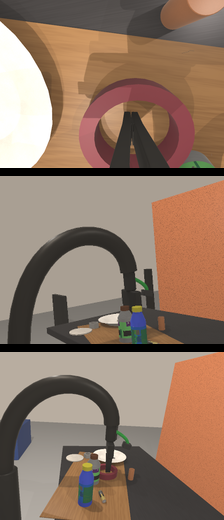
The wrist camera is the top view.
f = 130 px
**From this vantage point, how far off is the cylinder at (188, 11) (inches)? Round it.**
About 3 in

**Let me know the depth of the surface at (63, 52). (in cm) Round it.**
About 12 cm

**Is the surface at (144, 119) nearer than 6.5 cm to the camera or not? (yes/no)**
No

